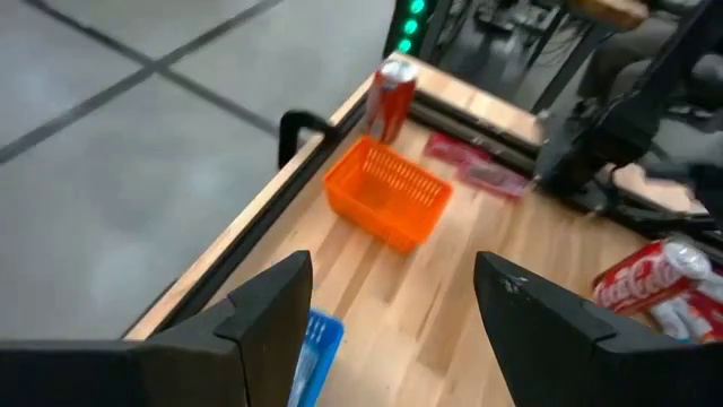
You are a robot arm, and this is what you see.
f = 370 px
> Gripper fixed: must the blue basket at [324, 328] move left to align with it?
no
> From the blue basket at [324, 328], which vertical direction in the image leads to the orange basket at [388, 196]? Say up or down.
up
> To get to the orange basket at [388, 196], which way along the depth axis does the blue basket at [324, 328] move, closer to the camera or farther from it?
farther
